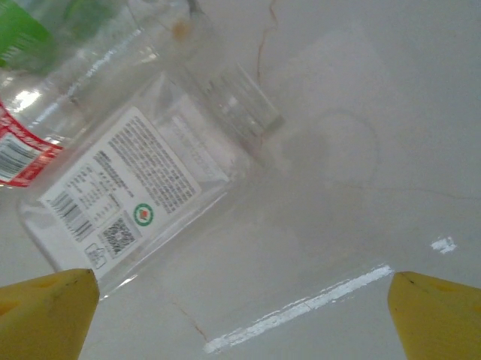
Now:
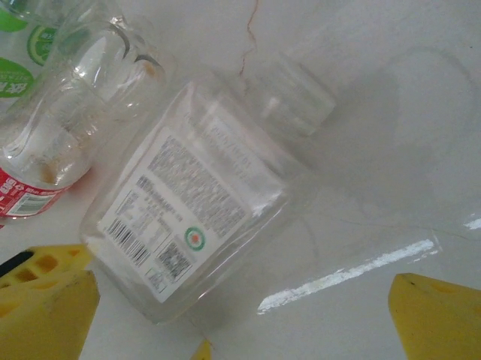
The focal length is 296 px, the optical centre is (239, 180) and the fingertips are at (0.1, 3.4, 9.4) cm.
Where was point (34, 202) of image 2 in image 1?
[13, 153]
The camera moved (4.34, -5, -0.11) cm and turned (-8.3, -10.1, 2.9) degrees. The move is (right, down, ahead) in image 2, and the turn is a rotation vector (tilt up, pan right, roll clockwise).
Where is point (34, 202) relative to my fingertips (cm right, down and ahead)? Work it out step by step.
In image 1: (13, 153)
Lens distortion: small
With the camera's turn undone = (13, 153) rotated by (8.3, 10.1, -2.9) degrees = (81, 123)
Parallax in y = 123 - 202 = -79 px
Pixels from centre = 123 - 180 = -57 px
Depth = (focal length × move down - pixels from centre × move ahead) / parallax = (296 × (-5) - (-57) × (-0.11)) / (-79) = (-1480 - 6.27) / (-79) = -1486.27 / (-79) = 18.8 cm
Right of the camera = (x - centre x) × depth / focal length = (34 - 239) × 18.8 / 296 = -13.0 cm
Down from the camera = (y - centre y) × depth / focal length = (202 - 180) × 18.8 / 296 = 1.4 cm
From the fingertips = (right, down, depth) - fingertips = (-13.0, 1.4, 18.8) - (0.1, 3.4, 9.4) = (-13.1, -2.0, 9.4) cm
Between the fingers? no
